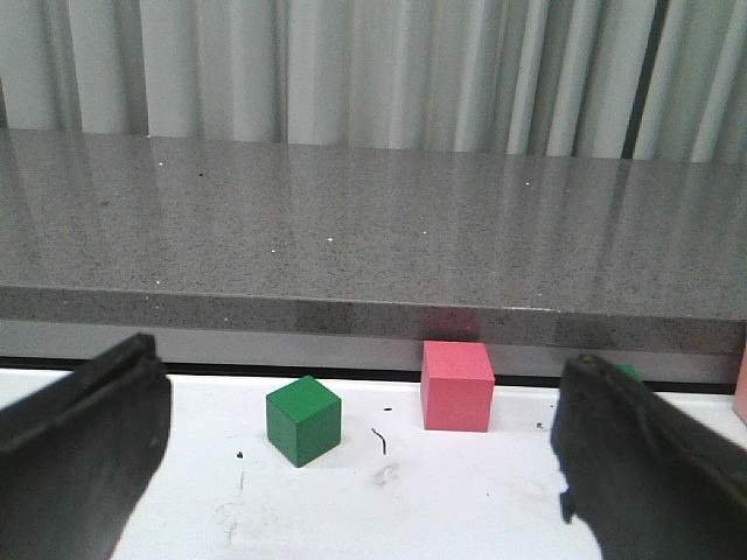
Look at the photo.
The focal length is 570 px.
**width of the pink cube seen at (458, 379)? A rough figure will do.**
6 cm

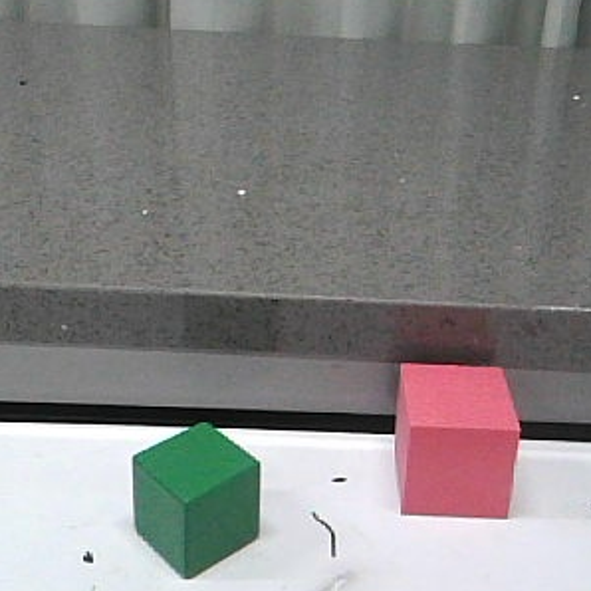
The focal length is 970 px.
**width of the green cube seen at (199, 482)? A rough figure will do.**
7 cm

